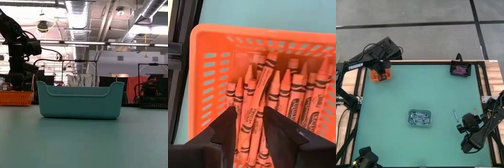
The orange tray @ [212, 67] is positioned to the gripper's left.
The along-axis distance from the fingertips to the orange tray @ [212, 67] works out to 0.03 m.
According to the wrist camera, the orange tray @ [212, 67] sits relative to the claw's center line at 0.03 m up.
